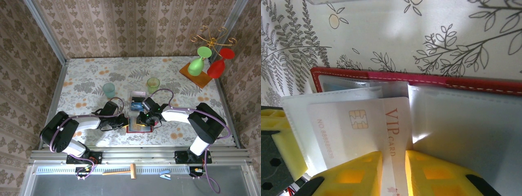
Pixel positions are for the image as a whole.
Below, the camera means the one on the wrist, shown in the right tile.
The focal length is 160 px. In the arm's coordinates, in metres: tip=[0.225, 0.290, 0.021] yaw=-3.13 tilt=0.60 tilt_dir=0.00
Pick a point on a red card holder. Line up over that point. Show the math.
Red card holder: at (432, 82)
Where the gripper would land: (395, 158)
Offset right in the picture ≈ 0.016 m
Offset up in the picture ≈ 0.047 m
Picture right, in the arm's axes = (cos(yaw), sin(yaw)) = (cos(-3.13), sin(-3.13)) = (-1.000, -0.012)
Picture up, in the arm's axes = (-sin(yaw), cos(yaw)) = (0.012, -1.000)
Move = offset right * picture right + offset up * picture up = 0.016 * (-1.000, -0.012) + 0.047 * (0.012, -1.000) = (-0.015, -0.047) m
Goal = tip + move = (0.225, 0.290) + (-0.015, -0.047) = (0.210, 0.243) m
Length of the move = sqrt((-0.015)^2 + (-0.047)^2) = 0.049 m
Lined up to begin with (within 0.02 m)? 0.049 >= 0.02, so no
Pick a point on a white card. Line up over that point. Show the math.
White card: at (338, 132)
Where the gripper would land: (395, 158)
Offset right in the picture ≈ -0.031 m
Offset up in the picture ≈ 0.014 m
Picture right, in the arm's axes = (cos(yaw), sin(yaw)) = (cos(-3.13), sin(-3.13)) = (-1.000, -0.012)
Picture up, in the arm's axes = (-sin(yaw), cos(yaw)) = (0.012, -1.000)
Move = offset right * picture right + offset up * picture up = -0.031 * (-1.000, -0.012) + 0.014 * (0.012, -1.000) = (0.031, -0.014) m
Goal = tip + move = (0.225, 0.290) + (0.031, -0.014) = (0.256, 0.276) m
Length of the move = sqrt(0.031^2 + (-0.014)^2) = 0.034 m
Lined up to begin with (within 0.02 m)? 0.034 >= 0.02, so no
